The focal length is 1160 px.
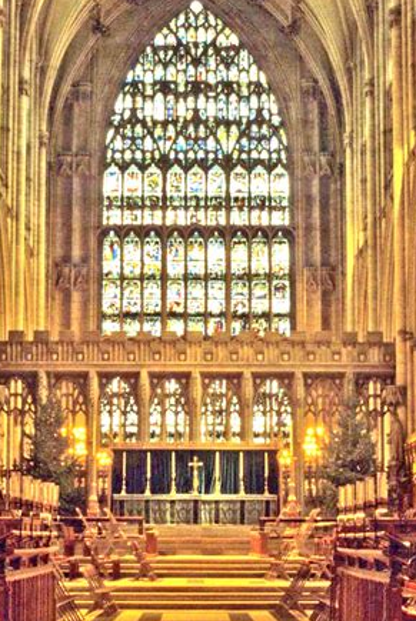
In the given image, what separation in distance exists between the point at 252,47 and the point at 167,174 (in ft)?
19.1

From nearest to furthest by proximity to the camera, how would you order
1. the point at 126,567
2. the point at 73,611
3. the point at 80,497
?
the point at 73,611, the point at 126,567, the point at 80,497

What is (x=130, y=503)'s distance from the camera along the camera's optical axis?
30.3m

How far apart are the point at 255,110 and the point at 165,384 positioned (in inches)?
645

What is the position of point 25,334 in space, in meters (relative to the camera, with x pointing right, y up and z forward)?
(-5.00, -0.66, 31.74)

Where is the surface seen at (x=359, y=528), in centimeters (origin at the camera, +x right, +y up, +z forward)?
(201, -290, 1529)

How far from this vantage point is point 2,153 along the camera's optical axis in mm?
35204

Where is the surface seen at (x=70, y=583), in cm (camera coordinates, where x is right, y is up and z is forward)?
(-241, -479, 2014)

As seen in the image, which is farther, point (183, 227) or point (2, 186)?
point (183, 227)

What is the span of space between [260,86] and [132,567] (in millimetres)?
26835

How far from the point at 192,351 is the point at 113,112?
51.9ft

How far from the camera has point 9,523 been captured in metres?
14.1

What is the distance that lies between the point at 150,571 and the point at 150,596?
3004 mm

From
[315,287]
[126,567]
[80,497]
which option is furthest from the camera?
[315,287]

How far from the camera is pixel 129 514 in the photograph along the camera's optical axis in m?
30.2

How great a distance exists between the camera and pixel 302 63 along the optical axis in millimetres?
44377

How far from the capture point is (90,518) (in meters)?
24.7

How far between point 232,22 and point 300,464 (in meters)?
20.6

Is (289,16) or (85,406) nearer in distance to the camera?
(85,406)

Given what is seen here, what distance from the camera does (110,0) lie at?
4335cm

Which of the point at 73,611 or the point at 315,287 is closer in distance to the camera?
the point at 73,611

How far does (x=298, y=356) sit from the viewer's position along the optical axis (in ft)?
102

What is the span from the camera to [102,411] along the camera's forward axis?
31.6 meters
